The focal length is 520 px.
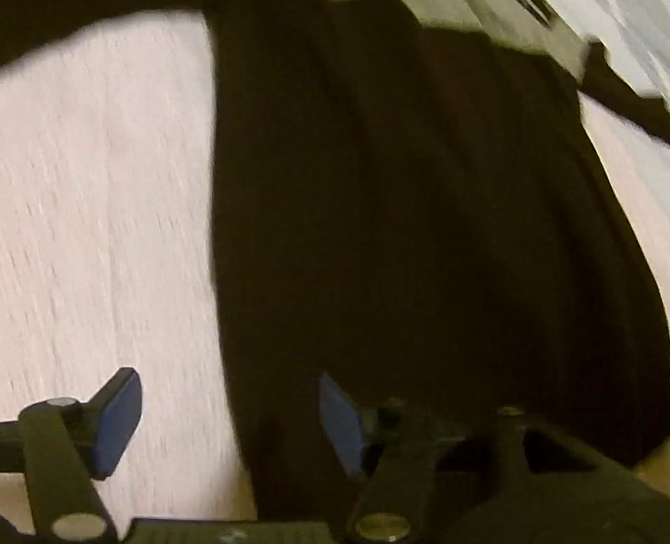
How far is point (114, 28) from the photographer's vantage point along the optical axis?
0.862ft

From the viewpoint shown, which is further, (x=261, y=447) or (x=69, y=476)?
(x=261, y=447)

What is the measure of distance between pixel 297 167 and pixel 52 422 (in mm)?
205

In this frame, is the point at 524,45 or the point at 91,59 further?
the point at 524,45

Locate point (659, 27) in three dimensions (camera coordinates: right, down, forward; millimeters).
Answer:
(624, -440, 748)

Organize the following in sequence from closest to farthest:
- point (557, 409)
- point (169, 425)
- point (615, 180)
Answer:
point (169, 425)
point (557, 409)
point (615, 180)

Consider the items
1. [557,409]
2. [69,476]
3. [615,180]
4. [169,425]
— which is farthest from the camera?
[615,180]

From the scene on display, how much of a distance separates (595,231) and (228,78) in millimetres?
266

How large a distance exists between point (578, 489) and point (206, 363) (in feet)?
0.565

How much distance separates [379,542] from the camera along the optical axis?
63 mm

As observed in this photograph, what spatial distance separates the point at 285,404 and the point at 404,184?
0.140 m

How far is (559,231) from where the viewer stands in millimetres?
329

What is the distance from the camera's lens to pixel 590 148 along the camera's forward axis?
39.6 cm

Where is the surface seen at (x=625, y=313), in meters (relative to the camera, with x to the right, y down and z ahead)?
(0.202, 0.028, 0.318)

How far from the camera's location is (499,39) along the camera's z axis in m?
0.402

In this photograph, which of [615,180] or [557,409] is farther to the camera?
[615,180]

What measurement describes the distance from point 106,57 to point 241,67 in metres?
0.078

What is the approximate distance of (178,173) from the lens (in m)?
0.246

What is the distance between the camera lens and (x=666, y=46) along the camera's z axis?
71.9 centimetres

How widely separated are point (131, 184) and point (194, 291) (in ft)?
0.204

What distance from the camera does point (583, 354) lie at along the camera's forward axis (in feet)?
0.966

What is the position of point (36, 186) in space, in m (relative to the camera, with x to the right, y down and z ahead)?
(-0.138, -0.041, 0.211)

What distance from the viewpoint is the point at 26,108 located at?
0.222 metres
